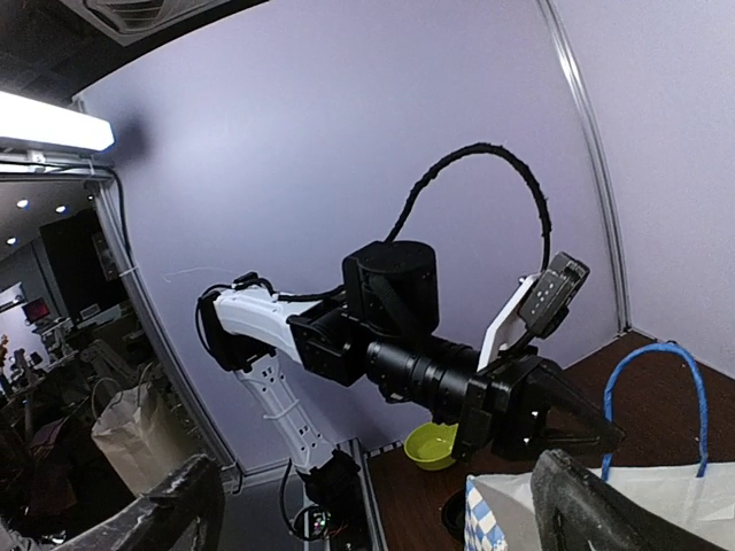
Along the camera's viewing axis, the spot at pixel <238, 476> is 76.9 cm out.
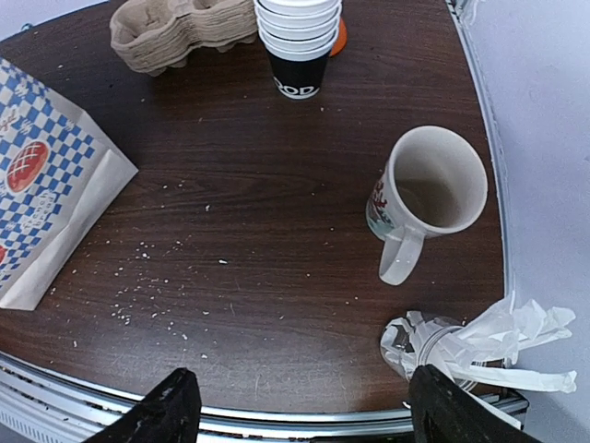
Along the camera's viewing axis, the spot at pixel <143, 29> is 35.8 cm out.
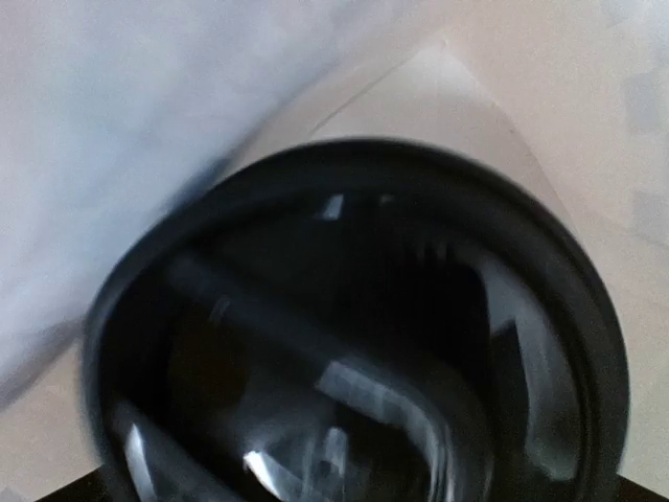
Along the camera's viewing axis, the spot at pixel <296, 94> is 15.8 cm out.
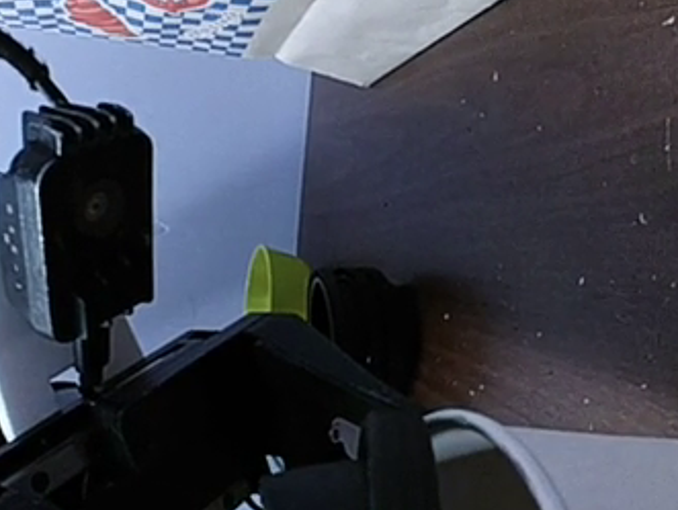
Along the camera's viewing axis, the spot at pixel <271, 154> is 72.9 cm out.
